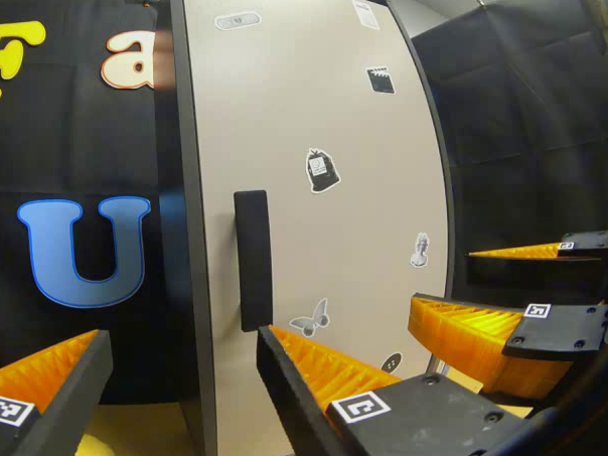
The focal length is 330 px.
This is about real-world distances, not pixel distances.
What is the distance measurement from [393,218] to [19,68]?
3.004 feet

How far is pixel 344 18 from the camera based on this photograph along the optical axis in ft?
1.252

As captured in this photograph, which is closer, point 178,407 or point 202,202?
point 202,202

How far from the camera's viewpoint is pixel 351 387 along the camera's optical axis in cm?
10.5

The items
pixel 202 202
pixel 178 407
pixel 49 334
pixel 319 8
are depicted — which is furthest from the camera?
pixel 178 407

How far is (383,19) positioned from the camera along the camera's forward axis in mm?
420

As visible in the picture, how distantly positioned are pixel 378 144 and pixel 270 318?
0.262 metres

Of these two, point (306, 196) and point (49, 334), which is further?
point (49, 334)

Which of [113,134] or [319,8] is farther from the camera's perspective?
[113,134]

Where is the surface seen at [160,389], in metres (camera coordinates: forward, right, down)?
(0.717, -0.328, 0.514)

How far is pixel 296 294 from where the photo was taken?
13.36 inches

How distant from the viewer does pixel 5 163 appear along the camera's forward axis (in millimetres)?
477

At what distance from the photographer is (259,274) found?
0.284 m

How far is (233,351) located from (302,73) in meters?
0.356

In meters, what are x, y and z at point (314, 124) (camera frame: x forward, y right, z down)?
(0.346, 0.017, -0.128)

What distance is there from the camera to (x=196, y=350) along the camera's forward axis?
11.46 inches

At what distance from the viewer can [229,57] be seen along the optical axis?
11.71 inches

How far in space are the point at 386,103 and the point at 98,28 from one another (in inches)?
32.82

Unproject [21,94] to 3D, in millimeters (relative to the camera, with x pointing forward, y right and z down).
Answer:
(487, -660, -365)

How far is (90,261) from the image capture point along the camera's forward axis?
23.97 inches

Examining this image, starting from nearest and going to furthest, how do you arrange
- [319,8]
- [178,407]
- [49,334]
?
[319,8] → [49,334] → [178,407]

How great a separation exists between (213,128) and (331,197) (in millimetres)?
152

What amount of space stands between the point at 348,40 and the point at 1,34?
35.91 inches
